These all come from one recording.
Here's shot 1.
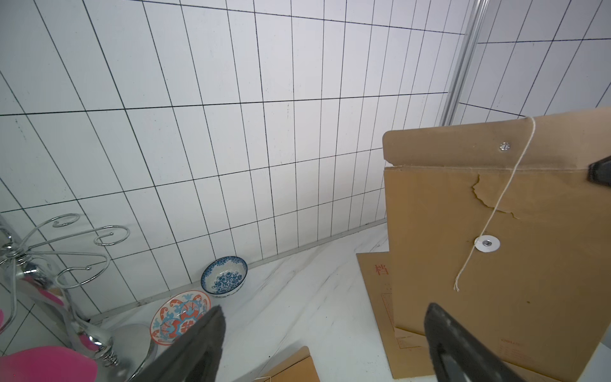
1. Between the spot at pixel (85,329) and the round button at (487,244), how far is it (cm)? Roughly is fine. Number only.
67
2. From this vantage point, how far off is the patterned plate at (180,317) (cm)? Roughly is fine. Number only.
50
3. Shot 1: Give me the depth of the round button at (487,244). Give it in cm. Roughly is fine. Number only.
24
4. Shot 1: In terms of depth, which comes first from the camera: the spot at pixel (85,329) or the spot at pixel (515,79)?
spot at pixel (85,329)
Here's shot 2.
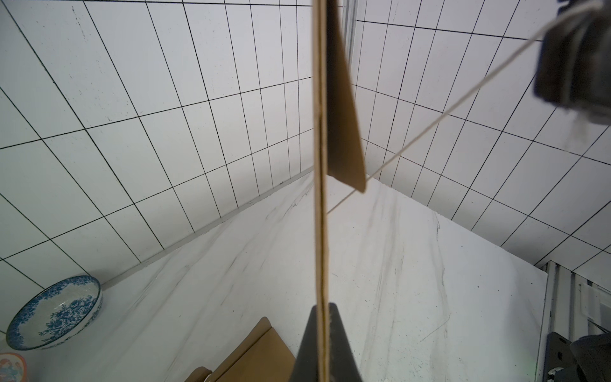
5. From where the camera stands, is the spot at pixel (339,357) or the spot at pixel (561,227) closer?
spot at pixel (339,357)
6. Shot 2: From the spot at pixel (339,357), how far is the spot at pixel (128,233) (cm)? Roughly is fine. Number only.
59
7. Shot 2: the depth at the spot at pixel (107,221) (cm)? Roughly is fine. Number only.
44
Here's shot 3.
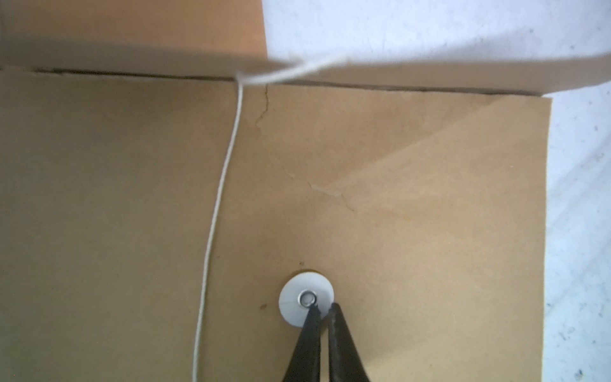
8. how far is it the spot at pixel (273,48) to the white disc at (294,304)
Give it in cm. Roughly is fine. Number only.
10
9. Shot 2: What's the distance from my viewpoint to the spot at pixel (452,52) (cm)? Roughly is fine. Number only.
51
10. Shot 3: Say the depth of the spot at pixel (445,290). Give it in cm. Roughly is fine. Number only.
10
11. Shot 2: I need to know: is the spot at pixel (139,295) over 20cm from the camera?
yep
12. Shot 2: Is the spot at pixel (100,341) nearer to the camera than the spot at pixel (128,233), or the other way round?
spot at pixel (100,341)
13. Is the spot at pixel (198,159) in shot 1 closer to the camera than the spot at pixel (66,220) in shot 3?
nope
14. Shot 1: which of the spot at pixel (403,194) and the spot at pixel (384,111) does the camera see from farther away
spot at pixel (384,111)
